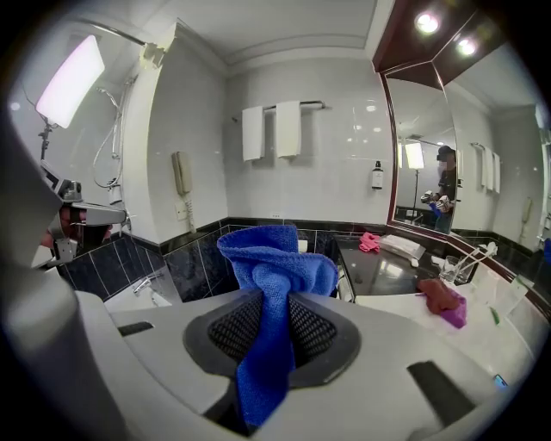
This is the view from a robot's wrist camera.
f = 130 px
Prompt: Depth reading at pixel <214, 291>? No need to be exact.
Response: Approximately 869 millimetres.

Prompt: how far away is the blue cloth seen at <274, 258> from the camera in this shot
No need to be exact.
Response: Approximately 99 millimetres.

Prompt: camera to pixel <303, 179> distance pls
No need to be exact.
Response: Approximately 787 millimetres.

